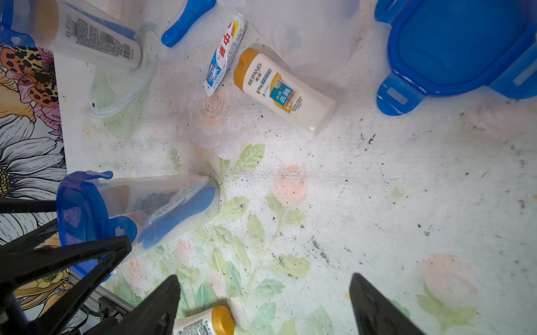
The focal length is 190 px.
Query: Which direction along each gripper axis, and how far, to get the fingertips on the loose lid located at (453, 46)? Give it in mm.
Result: The TCP reaches the loose lid located at (453, 46) after a tool-frame translation of 144 mm to the right, 106 mm up and 109 mm forward.
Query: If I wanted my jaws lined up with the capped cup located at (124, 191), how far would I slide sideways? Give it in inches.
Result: Maybe 5.0 in to the left.
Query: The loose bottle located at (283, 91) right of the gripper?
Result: yes
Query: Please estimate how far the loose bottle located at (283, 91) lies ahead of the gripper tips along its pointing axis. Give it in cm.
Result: Still 14.3 cm.
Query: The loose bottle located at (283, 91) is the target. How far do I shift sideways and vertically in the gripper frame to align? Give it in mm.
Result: To center the loose bottle located at (283, 91) on the tool axis, the gripper moves 19 mm to the right and 73 mm up.
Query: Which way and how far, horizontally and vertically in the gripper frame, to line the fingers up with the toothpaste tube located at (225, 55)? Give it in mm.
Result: The sideways and vertical offset from the gripper's axis to the toothpaste tube located at (225, 55) is 50 mm to the left and 108 mm up.
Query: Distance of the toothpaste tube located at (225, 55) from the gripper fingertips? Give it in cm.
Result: Around 24.1 cm to the toothpaste tube located at (225, 55).
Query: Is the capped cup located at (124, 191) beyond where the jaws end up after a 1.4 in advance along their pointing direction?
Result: yes
